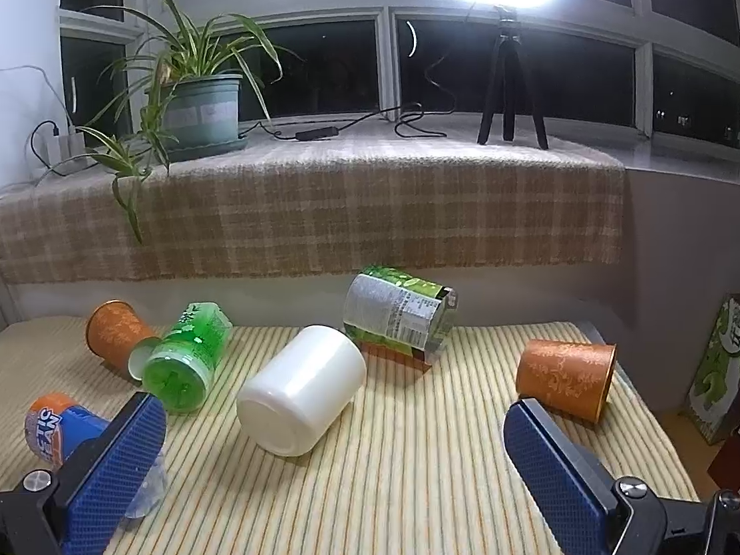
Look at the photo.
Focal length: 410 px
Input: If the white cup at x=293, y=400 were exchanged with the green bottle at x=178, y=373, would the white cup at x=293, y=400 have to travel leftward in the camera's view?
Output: Yes.
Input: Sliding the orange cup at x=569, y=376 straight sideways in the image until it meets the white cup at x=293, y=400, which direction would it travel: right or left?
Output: Left.
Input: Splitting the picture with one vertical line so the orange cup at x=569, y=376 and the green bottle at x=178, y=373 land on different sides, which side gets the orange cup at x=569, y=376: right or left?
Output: Right.
